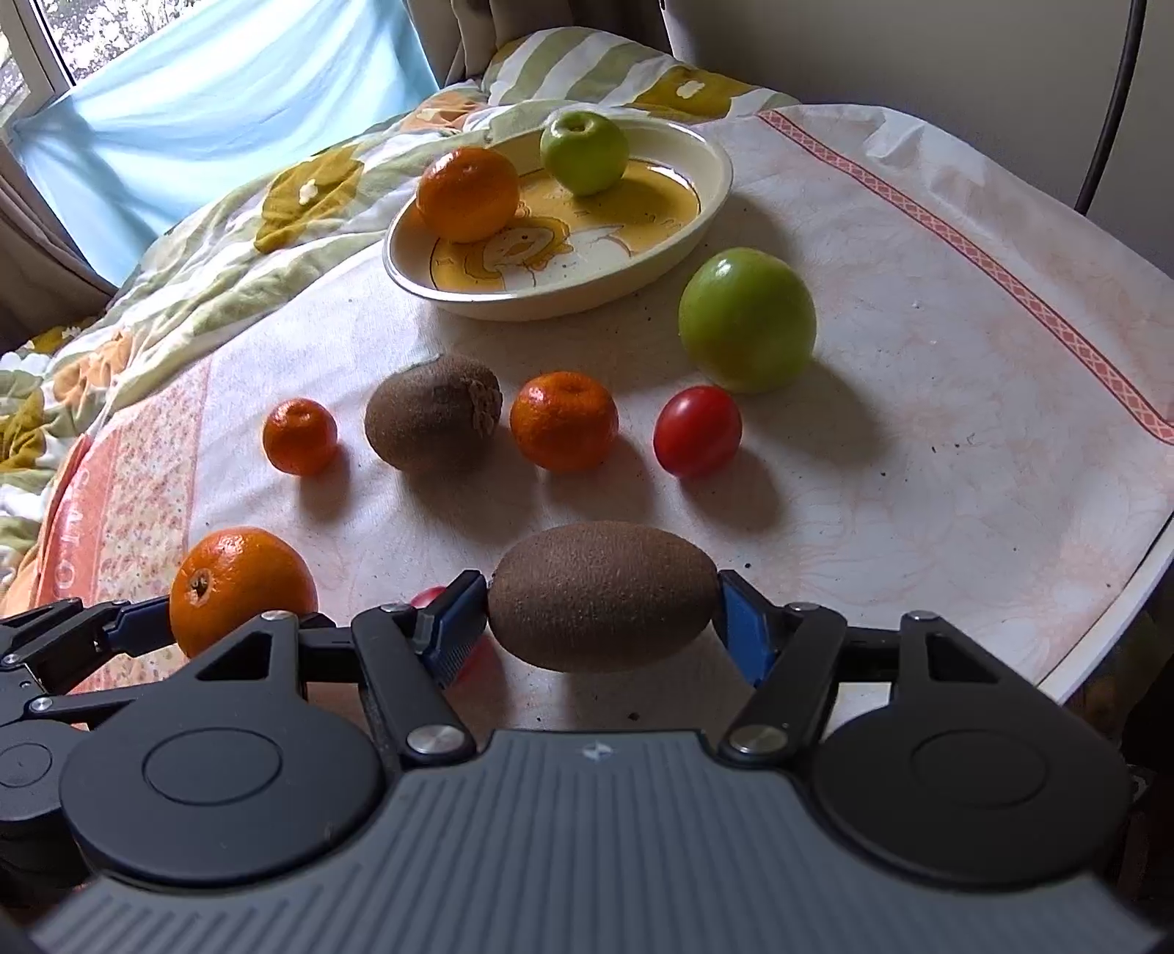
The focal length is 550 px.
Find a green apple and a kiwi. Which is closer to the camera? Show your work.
Green apple: pixel (748, 312), depth ≈ 18.6 cm
Kiwi: pixel (605, 594), depth ≈ 11.8 cm
Compare the depths: 11.8 < 18.6
Closer: kiwi
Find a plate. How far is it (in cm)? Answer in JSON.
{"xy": [569, 253], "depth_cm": 28.7}
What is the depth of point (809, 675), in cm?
7.1
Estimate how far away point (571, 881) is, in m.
0.037
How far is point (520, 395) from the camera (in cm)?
20.3
